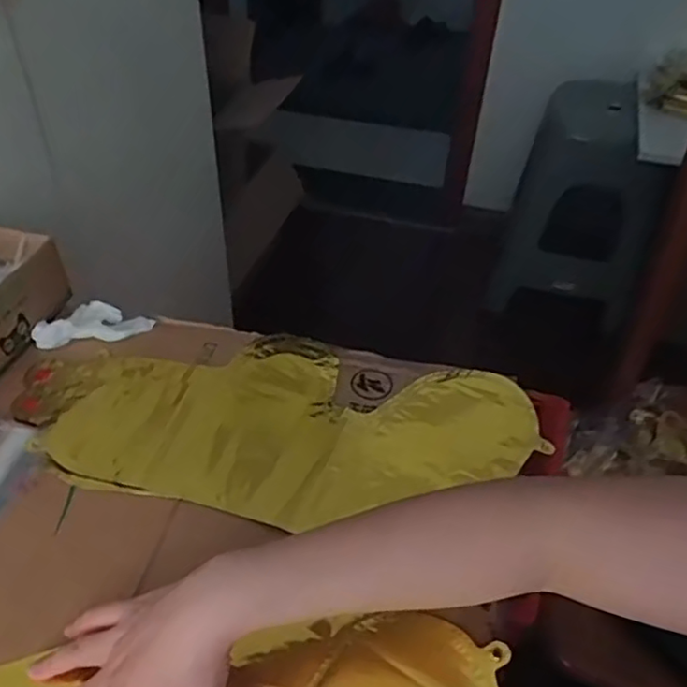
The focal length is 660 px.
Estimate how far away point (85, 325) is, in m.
0.638
